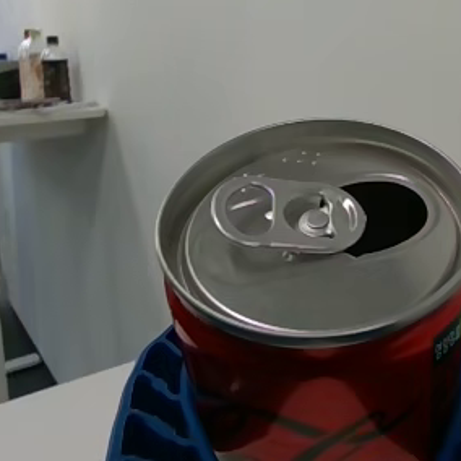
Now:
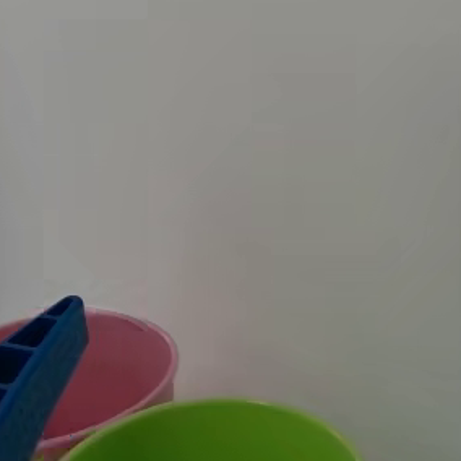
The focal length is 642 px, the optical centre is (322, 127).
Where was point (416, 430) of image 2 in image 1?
out of view
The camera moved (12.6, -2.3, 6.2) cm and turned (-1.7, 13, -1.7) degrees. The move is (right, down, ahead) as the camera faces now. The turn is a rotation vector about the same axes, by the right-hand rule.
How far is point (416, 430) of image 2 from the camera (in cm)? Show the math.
Same point in image 1: out of view, so can't triangulate
Depth ≈ 43.4 cm
